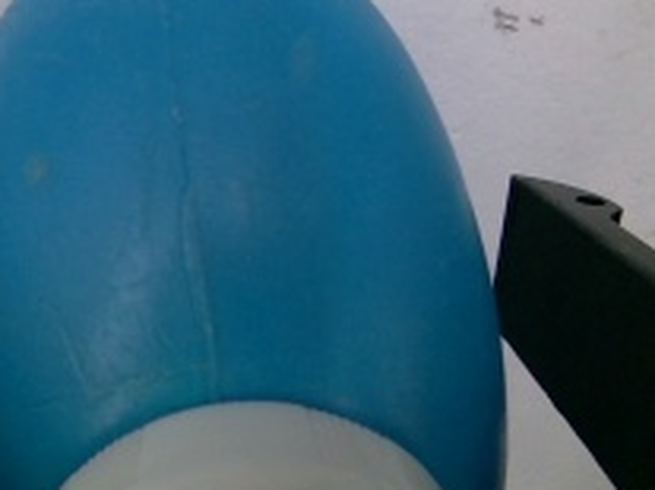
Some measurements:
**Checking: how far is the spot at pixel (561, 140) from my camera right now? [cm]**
23.4 centimetres

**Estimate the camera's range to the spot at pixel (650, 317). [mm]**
85 millimetres

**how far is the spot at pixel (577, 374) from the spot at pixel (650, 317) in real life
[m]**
0.015 metres

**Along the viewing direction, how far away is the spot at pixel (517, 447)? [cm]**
27.3 centimetres

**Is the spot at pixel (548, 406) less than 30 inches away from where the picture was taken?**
yes

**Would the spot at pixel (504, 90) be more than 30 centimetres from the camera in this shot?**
no

